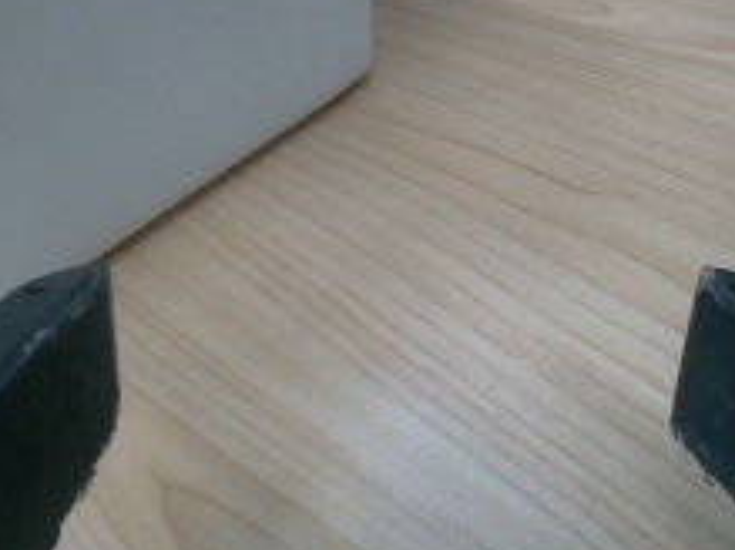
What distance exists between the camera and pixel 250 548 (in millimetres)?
132

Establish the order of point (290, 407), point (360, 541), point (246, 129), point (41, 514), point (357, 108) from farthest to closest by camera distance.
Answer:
point (357, 108), point (246, 129), point (290, 407), point (360, 541), point (41, 514)

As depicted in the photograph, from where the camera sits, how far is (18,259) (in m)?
0.16

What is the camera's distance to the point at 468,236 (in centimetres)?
18.7

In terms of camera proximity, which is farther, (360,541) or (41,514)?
(360,541)

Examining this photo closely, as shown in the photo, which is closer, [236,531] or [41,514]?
[41,514]

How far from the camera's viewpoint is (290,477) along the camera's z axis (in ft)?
0.47

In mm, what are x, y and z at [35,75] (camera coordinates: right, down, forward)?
(-68, -41, 145)

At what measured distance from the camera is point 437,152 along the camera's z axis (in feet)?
0.70

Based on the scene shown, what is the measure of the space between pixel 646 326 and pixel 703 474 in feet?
0.12

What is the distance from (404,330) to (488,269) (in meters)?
0.03

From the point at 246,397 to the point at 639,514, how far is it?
0.261ft

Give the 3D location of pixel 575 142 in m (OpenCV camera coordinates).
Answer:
(0.059, -0.038, 0.212)

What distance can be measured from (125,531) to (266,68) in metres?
0.12

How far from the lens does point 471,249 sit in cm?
18.4

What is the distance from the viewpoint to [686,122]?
21.6 centimetres

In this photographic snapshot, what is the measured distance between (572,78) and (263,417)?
152 mm

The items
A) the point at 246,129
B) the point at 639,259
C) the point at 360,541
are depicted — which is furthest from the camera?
the point at 246,129

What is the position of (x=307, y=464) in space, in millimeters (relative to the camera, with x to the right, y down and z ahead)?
(-12, 37, 144)

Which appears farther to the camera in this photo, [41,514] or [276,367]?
[276,367]

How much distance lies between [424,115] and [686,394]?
0.485 ft

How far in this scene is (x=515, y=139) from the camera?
0.704 feet

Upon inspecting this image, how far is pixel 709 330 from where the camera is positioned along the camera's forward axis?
0.09m
